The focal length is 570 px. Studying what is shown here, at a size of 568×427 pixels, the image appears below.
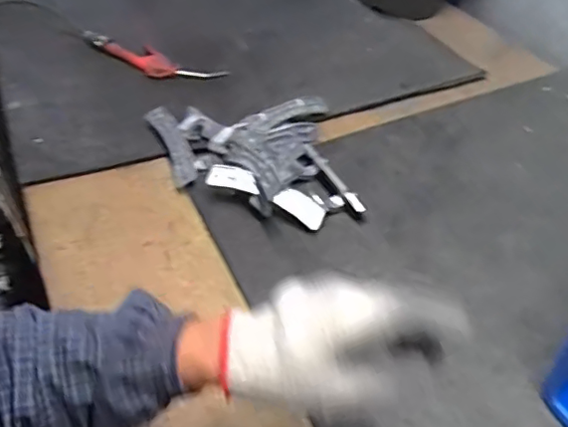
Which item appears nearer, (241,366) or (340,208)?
(241,366)

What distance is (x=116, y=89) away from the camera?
0.940 metres

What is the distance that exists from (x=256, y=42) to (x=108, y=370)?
2.675 ft

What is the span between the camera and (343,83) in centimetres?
96.6

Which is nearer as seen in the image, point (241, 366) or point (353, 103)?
point (241, 366)

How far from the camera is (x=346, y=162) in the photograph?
0.842 metres

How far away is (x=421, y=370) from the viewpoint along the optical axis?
1.292ft

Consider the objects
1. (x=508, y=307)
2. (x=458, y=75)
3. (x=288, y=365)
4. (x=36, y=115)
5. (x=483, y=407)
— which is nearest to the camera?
(x=288, y=365)

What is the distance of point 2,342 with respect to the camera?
1.356ft

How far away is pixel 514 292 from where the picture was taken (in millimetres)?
686

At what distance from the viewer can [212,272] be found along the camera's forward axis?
0.692 meters

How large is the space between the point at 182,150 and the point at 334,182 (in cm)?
21.7

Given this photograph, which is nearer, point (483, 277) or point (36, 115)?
point (483, 277)

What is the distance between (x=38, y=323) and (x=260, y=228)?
1.195 feet

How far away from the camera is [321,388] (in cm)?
38.9

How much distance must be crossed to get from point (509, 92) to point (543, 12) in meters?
0.216

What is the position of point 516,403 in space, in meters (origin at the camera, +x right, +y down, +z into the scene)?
(0.236, 0.192, 0.591)

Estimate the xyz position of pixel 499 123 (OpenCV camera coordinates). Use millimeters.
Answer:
(352, -146, 928)

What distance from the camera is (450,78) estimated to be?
1003 mm

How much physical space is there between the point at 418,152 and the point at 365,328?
0.535 meters

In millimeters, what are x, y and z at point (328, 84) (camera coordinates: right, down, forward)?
(76, -220, 964)

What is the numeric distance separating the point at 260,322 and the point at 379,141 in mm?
536

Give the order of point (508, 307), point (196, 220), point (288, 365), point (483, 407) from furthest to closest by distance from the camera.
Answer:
point (196, 220) → point (508, 307) → point (483, 407) → point (288, 365)
